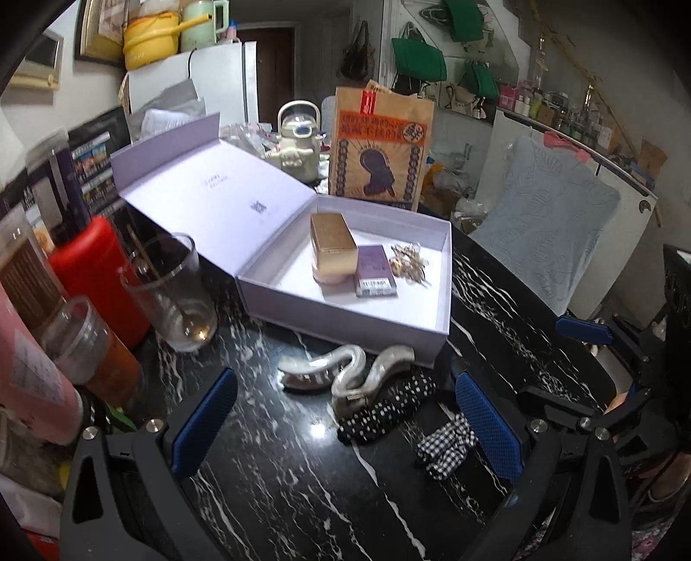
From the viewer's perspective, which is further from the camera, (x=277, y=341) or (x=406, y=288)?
(x=406, y=288)

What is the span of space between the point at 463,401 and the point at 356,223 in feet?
1.189

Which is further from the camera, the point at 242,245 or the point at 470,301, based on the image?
the point at 470,301

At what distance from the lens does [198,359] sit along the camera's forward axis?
254 millimetres

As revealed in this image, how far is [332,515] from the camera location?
6.20 inches

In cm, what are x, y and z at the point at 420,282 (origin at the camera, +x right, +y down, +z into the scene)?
(10.3, -1.4, 34.9)

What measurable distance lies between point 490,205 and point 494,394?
186.3cm

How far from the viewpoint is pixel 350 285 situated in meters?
0.339

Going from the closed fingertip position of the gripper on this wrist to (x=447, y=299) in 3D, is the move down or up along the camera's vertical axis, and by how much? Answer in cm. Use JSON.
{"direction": "up", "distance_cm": 2.7}

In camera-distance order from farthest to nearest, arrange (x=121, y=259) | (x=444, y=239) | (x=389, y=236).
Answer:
(x=389, y=236) > (x=444, y=239) > (x=121, y=259)

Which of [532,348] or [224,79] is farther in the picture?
[224,79]

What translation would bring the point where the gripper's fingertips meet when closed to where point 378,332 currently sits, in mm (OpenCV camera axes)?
(33, 4, 119)

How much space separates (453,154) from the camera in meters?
1.921

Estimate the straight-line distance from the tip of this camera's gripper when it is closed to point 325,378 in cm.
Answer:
11.0

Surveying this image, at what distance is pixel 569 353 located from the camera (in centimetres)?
26.9

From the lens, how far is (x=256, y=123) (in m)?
0.815

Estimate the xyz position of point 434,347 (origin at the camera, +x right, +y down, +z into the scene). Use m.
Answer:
(0.086, 0.053, 0.239)

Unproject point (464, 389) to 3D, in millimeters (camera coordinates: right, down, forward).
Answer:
(51, 42, 100)

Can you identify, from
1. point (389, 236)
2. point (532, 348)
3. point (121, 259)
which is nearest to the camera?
point (121, 259)

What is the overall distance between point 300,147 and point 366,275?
35.6 centimetres

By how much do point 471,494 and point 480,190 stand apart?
6.242 feet

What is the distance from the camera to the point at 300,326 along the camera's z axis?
28.7 centimetres

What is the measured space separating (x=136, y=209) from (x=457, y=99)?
258.1cm

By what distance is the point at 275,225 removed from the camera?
327mm

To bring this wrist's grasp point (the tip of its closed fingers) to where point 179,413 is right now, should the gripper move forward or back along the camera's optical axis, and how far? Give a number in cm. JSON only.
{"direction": "back", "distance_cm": 6.0}

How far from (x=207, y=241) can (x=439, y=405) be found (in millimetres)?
301

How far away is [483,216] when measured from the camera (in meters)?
1.516
